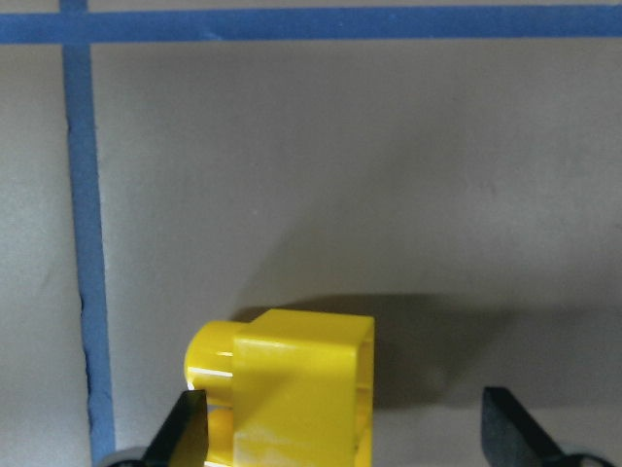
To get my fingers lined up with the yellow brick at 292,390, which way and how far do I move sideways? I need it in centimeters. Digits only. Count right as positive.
-1.8
